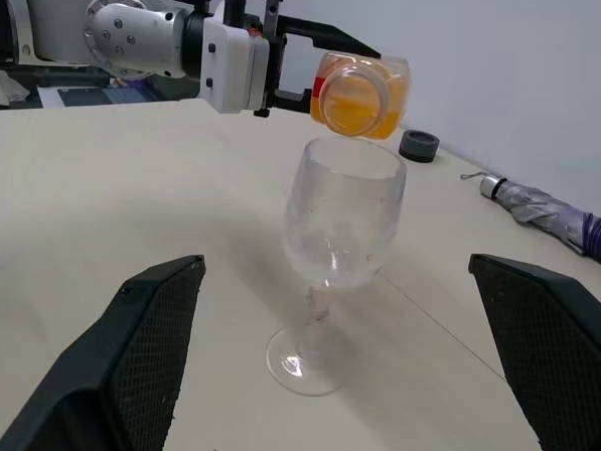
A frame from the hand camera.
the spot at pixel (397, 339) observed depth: 34.6 centimeters
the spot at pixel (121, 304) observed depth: 7.2 centimeters
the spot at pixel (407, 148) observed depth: 68.6 centimeters
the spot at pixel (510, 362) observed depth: 8.6 centimeters
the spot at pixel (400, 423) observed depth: 28.1 centimeters
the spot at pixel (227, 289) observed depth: 36.7 centimeters
